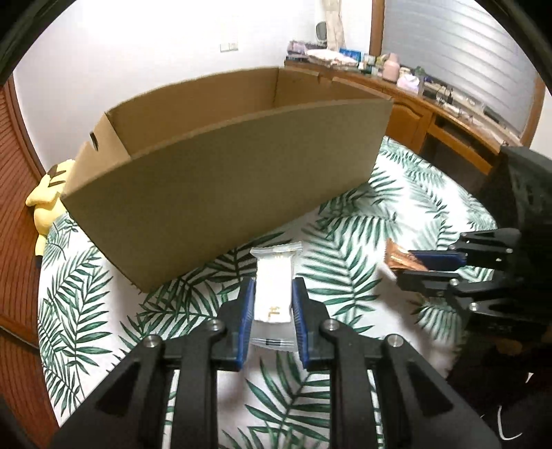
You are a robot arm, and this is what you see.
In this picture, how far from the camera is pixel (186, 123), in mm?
286 millimetres
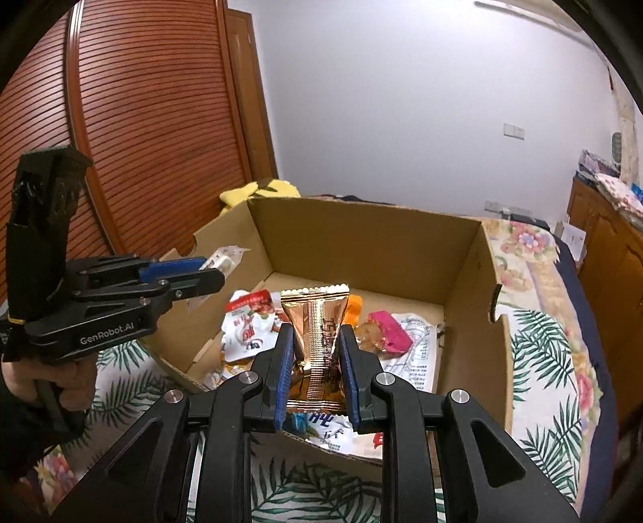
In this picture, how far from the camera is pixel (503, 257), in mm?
743 millimetres
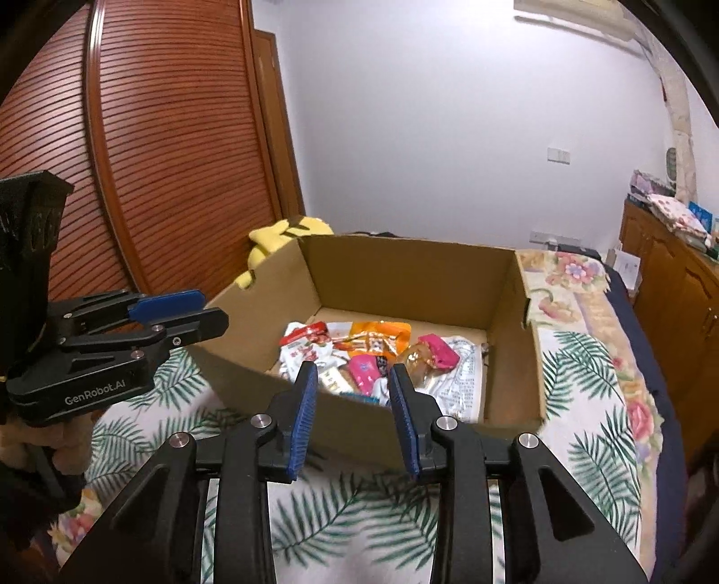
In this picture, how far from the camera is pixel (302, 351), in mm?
339 millimetres
